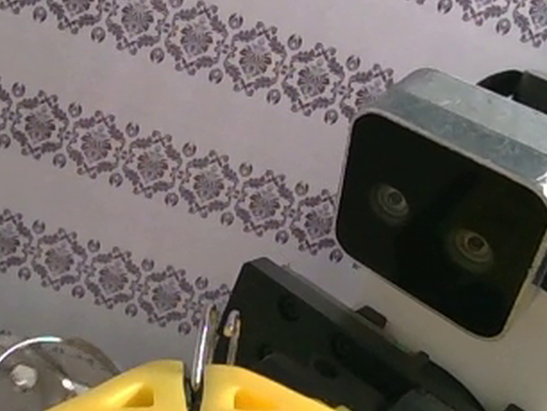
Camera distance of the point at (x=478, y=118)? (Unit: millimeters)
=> 148 mm.
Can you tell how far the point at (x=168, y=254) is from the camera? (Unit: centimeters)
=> 72.9 cm.
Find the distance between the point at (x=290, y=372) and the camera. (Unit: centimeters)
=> 17.9 cm.
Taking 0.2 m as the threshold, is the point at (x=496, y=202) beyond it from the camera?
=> No.
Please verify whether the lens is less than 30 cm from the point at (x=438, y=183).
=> Yes.
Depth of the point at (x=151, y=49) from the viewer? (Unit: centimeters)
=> 65.7 cm.
